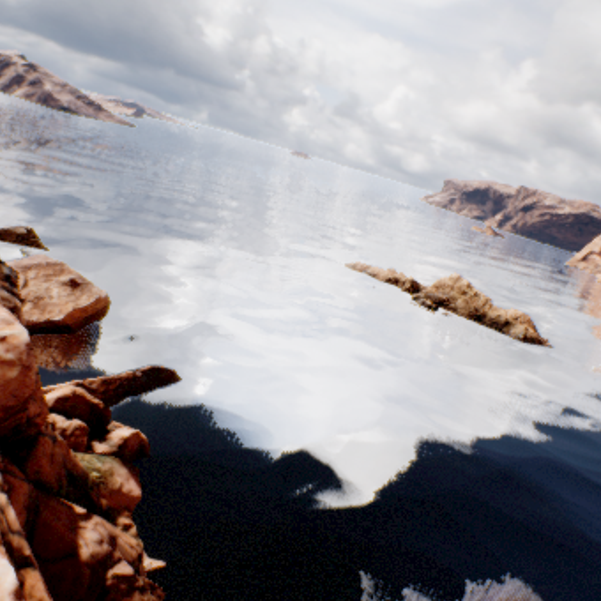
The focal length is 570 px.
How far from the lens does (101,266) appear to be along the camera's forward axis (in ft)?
99.0

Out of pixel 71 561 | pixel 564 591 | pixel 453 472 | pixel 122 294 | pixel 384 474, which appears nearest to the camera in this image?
pixel 71 561

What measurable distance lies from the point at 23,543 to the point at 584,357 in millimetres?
41521

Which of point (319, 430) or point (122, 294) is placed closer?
point (319, 430)

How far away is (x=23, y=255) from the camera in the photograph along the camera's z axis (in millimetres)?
28367

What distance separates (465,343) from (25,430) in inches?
1182

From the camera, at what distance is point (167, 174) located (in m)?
78.2

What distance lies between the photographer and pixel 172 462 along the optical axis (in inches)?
591

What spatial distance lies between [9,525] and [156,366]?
12.9 m

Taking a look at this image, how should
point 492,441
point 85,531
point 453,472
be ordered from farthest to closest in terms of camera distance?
1. point 492,441
2. point 453,472
3. point 85,531

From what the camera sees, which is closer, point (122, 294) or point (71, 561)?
point (71, 561)

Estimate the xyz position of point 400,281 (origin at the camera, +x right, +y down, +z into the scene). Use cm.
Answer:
(835, -144, 4697)

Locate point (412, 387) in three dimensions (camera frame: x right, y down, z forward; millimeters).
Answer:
(5087, 3995, 25271)

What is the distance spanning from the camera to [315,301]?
35.2 meters

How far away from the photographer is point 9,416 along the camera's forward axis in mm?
8022

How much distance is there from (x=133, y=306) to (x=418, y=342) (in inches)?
632

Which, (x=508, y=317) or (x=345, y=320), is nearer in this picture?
(x=345, y=320)

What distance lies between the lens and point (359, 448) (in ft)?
60.9

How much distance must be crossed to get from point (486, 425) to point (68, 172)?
159 feet

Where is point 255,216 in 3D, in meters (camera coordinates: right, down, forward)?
(-4.90, -9.11, 62.91)

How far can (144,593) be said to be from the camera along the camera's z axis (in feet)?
31.4

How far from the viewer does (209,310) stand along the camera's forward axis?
2803 centimetres

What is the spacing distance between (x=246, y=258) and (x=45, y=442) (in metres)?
31.3
